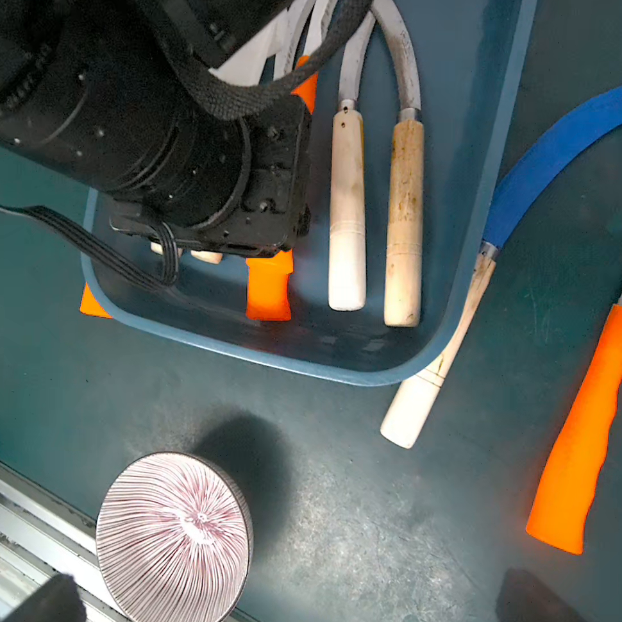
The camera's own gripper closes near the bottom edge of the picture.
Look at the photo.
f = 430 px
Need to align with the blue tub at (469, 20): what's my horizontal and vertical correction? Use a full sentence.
To aim the arm at the blue tub, jog it 13.2 cm to the right and 15.0 cm up.
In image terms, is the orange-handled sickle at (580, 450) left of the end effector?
nope
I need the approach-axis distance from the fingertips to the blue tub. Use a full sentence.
The remaining forward travel before the fingers are even with the blue tub is 30.7 cm.
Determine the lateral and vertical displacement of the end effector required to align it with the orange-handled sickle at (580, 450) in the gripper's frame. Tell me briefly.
Shift 18.7 cm to the right and 8.0 cm down.
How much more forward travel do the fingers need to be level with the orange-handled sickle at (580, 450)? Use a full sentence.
Depth-wise, along the approach, the orange-handled sickle at (580, 450) lies in front of the fingers by 15.5 cm.
